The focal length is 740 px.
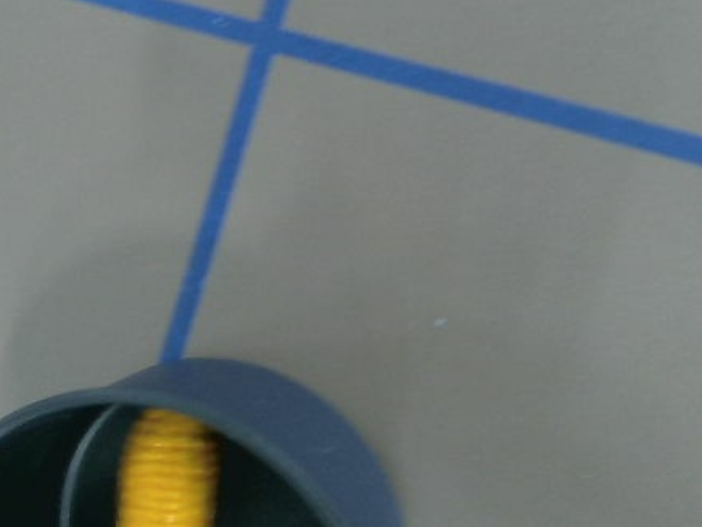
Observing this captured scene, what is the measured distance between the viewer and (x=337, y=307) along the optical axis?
29.9cm

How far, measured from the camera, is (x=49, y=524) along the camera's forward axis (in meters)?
0.309

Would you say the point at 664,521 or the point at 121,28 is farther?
the point at 121,28

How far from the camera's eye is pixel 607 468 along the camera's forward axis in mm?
286

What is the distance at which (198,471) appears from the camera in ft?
0.922

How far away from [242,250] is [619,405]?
0.156 meters

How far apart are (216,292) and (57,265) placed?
0.075 m

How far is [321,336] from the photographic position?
0.301 metres

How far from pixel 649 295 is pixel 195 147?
0.185 meters

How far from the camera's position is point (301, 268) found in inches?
11.84

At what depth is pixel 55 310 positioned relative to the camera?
321 millimetres

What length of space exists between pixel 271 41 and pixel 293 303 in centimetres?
10.6

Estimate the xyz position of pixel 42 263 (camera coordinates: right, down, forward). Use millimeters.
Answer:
(-137, 0, 320)

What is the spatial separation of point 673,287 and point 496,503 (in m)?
0.105

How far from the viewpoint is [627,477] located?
28.5cm

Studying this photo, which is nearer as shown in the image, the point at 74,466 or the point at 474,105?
the point at 474,105

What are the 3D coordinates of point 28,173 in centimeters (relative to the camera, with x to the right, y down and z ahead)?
(-14.3, -4.0, 31.9)

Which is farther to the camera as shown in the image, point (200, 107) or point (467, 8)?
point (200, 107)

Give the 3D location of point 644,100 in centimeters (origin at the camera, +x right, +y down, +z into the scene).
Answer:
(10.5, -5.9, 27.6)

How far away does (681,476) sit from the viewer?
0.925ft

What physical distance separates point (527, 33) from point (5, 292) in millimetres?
246
